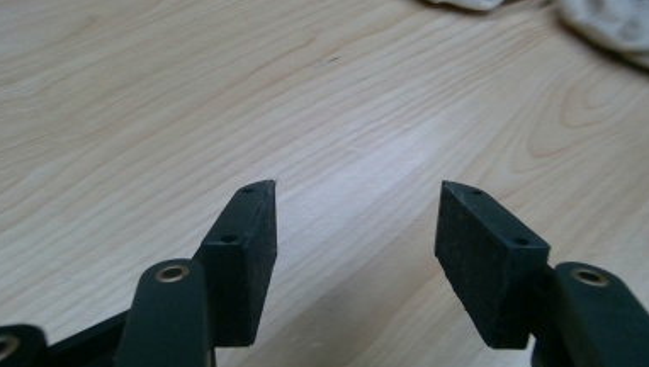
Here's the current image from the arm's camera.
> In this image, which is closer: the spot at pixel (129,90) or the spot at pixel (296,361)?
the spot at pixel (296,361)
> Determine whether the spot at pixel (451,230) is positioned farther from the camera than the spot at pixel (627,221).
no
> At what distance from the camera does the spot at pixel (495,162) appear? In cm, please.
about 16.9 centimeters
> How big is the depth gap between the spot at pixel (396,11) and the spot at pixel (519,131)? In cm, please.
about 5.2 centimeters
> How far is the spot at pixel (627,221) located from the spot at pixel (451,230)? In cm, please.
about 11.2 centimeters
